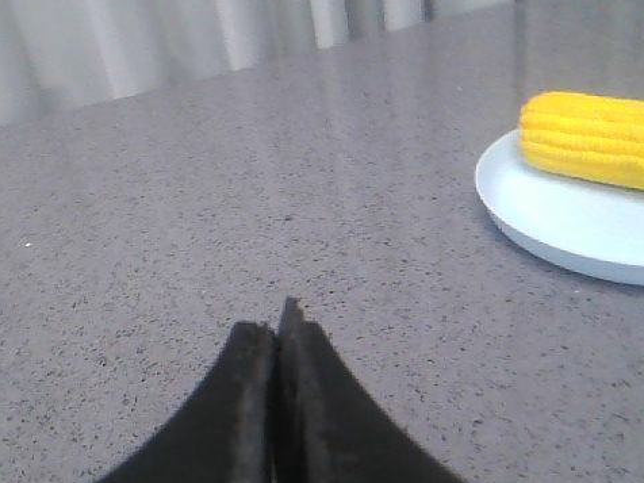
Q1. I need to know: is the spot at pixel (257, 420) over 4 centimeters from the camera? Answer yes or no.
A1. yes

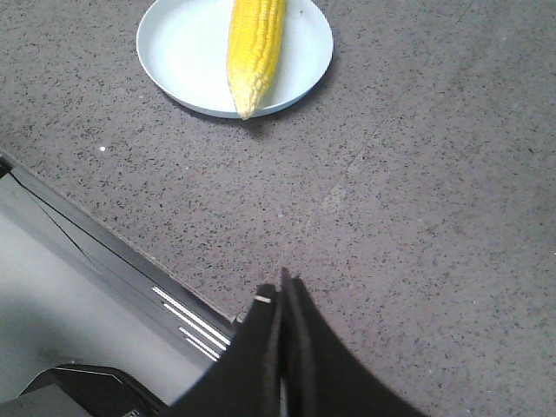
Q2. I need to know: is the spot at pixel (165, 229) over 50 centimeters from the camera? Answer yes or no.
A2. no

